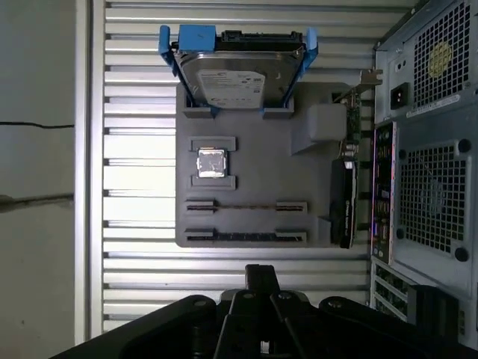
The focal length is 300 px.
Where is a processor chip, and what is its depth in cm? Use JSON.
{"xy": [210, 164], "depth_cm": 35.2}
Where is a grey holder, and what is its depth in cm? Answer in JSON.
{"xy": [262, 176], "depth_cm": 36.4}
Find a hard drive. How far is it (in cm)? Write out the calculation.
Position in the image: (239, 75)
Edges: (169, 65), (305, 70)
Apparent size = √((305 − 169)² + (70 − 65)²) = 136 px
Actual size ≈ 11.1 cm
Depth = focal length × actual size / apparent size = 300 × 11.1 / 136 = 24.5 cm
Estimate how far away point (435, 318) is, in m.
0.227
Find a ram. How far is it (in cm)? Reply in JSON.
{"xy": [246, 236], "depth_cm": 36.3}
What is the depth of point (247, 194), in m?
0.364
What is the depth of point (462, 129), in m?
0.222
